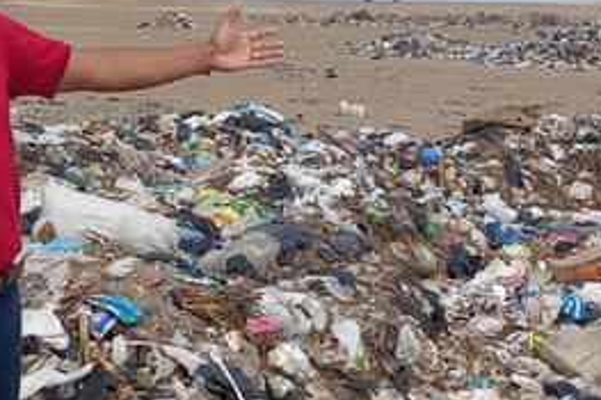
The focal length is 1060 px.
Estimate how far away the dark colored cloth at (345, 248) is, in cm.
662.5
